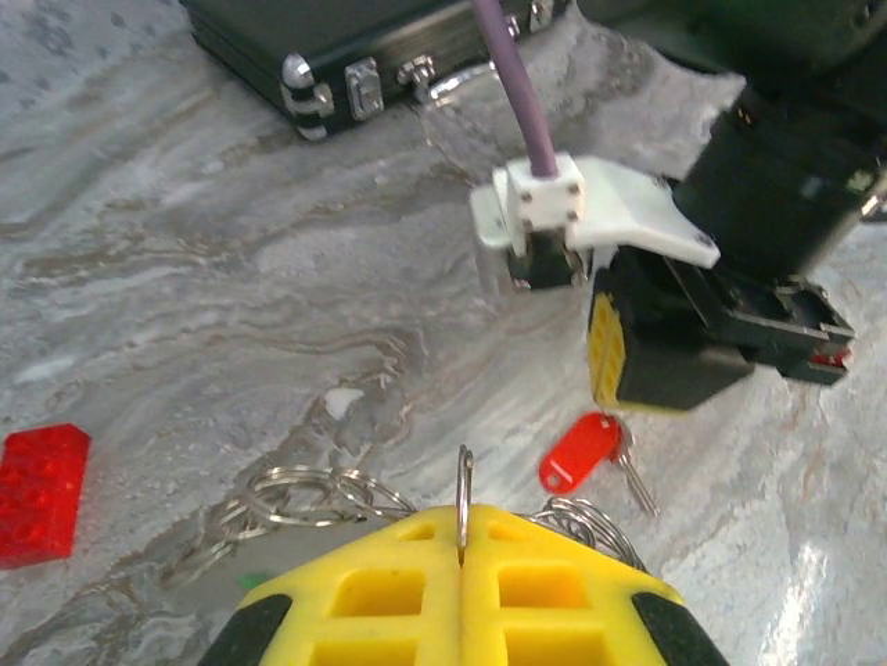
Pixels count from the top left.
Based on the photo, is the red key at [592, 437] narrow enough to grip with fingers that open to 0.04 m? Yes.
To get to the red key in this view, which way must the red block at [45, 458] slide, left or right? right
